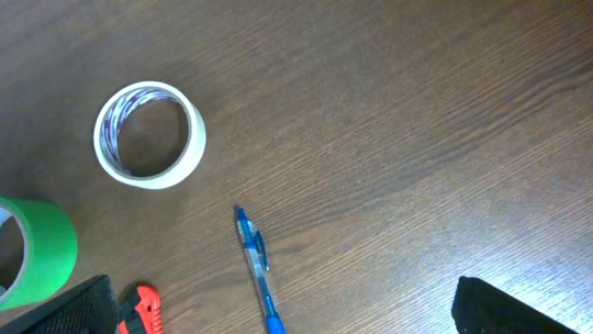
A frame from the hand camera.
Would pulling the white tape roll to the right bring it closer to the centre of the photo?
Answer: yes
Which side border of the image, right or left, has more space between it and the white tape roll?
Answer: right
